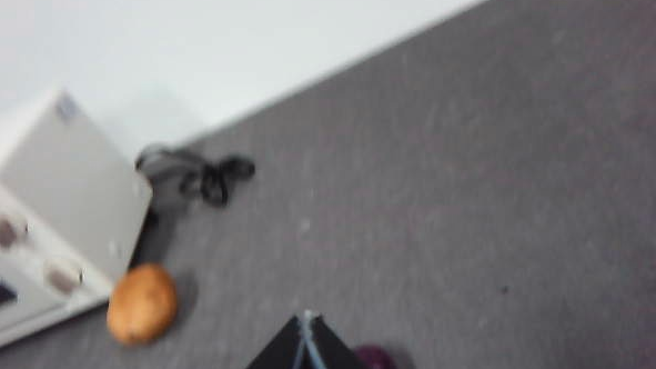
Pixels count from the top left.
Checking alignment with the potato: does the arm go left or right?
Left.

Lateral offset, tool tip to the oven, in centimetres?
Left by 25.9 cm.

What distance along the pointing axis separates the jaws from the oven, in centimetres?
33.3 cm.

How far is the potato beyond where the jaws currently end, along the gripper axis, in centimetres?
29.9 cm.

